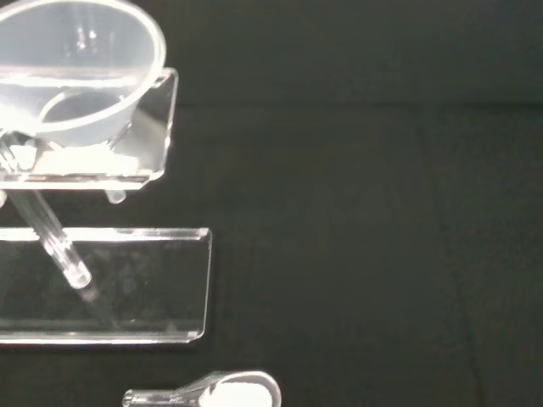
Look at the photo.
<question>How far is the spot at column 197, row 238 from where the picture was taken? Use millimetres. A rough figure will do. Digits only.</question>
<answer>439</answer>
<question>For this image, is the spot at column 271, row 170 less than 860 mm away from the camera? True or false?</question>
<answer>True</answer>
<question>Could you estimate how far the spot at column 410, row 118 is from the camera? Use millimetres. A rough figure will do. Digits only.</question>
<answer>528</answer>
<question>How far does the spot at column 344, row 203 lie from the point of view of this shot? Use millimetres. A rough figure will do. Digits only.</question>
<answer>464</answer>
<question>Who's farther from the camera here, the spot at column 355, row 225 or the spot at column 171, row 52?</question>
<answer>spot at column 171, row 52</answer>
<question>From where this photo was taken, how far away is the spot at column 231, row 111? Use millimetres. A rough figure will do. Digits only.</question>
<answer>531</answer>
